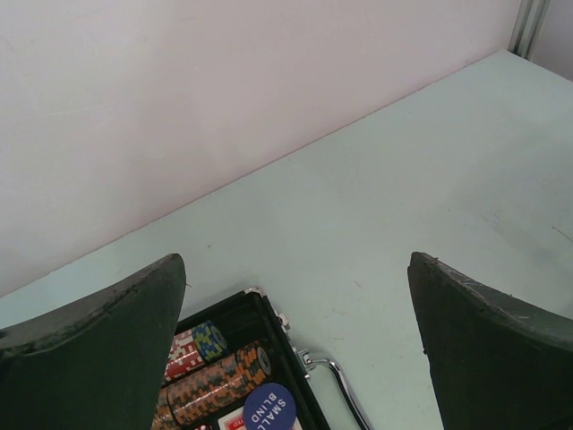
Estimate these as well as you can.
Give an estimate of the distance between point (318, 192) and point (356, 301).
Options: 16.9 cm | 8.0 cm | 35.4 cm

16.9 cm

Between point (413, 360) and point (296, 161), which is nearer the lens?
Options: point (413, 360) | point (296, 161)

point (413, 360)

Give the 3D distance separating point (61, 265) and point (16, 146).
Options: 27.2 cm | 18.6 cm

18.6 cm

Checking: how far is point (356, 301) from my camera right now?
Options: 62.8 cm | 94.1 cm | 141.0 cm | 41.9 cm

41.9 cm

Is point (455, 363) farther from the camera than point (61, 265), or is it the other way around?
Options: point (61, 265) | point (455, 363)

point (61, 265)

Tell me which of point (318, 192) and point (16, 146) is more distant from the lens.
Options: point (318, 192) | point (16, 146)

point (318, 192)

What's the distance between point (413, 360) and point (455, 363)?
Options: 63.8 cm | 29.5 cm | 138.0 cm

29.5 cm

